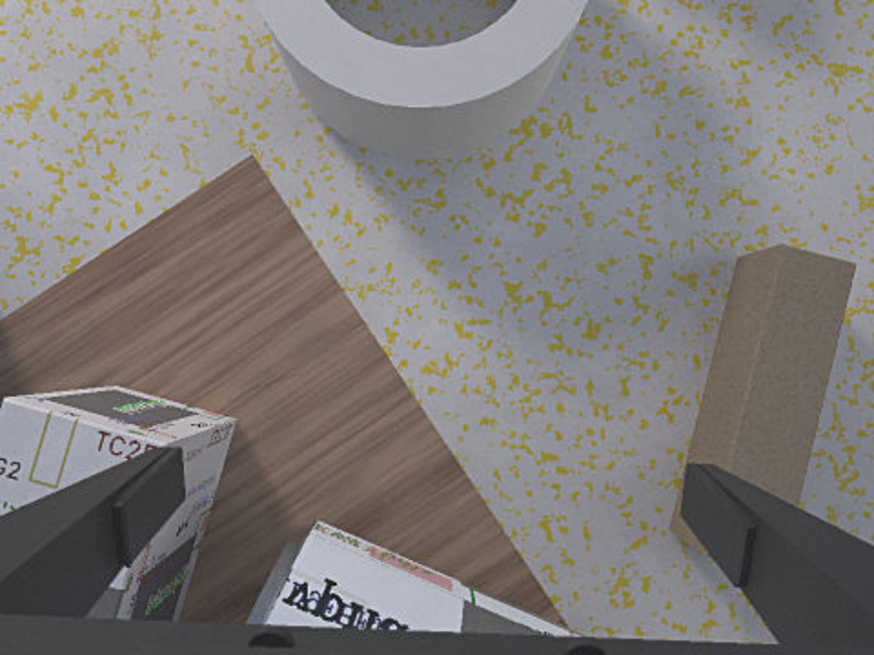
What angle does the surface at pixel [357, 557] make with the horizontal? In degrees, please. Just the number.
79
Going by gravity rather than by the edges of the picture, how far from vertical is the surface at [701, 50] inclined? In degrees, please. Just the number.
90
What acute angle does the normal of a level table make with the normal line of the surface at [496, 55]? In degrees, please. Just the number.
0
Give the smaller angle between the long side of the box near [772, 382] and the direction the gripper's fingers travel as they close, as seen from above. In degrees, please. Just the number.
76
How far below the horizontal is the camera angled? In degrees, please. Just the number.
87
